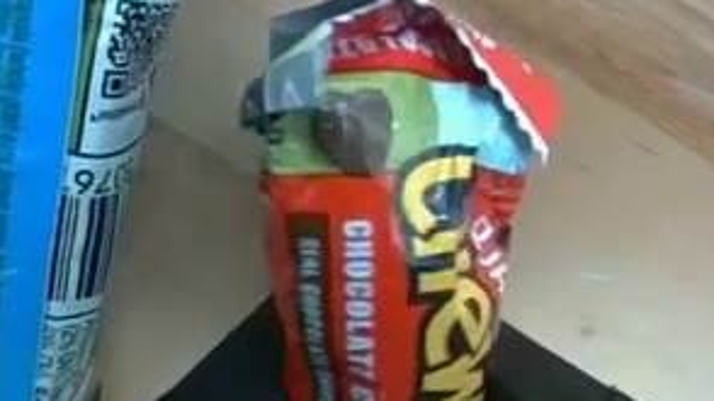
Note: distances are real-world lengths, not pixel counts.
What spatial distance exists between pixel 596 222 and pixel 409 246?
4.2 cm

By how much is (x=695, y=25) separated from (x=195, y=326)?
0.074 metres

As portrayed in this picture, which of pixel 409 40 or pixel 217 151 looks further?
pixel 217 151

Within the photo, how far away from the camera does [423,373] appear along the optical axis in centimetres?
7.5

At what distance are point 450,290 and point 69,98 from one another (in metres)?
0.040

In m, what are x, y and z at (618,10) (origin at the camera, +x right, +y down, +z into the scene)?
(0.030, -0.022, 0.092)

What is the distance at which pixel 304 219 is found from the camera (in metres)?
0.071

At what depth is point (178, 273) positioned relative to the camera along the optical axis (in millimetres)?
106

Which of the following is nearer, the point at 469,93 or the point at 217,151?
the point at 469,93

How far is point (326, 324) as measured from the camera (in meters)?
0.073

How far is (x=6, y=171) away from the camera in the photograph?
0.077 m

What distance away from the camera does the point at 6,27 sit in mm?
72

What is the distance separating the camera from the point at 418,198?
0.069 metres

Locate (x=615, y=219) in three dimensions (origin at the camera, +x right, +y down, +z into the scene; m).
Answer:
(0.033, 0.002, 0.103)

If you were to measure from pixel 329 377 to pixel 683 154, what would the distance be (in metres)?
0.054

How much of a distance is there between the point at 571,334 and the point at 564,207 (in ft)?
0.062

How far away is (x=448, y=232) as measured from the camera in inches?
2.80

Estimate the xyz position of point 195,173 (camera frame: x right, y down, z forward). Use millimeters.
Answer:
(-21, -3, 100)

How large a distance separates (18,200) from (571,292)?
2.76 inches

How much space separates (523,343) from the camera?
0.292 ft

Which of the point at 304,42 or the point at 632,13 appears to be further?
the point at 632,13
